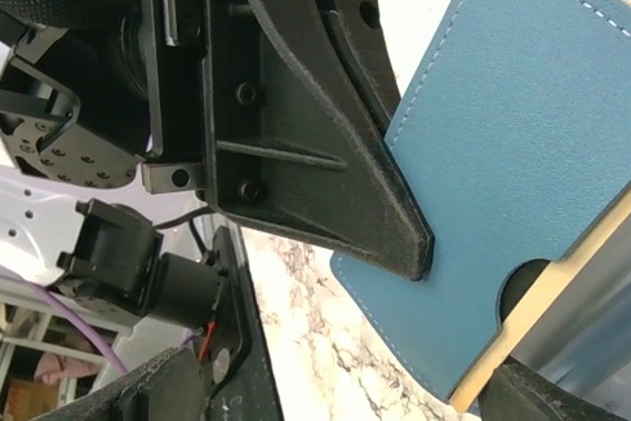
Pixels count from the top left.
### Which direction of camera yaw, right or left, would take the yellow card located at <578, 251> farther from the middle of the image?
left

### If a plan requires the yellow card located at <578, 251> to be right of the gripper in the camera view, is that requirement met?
yes

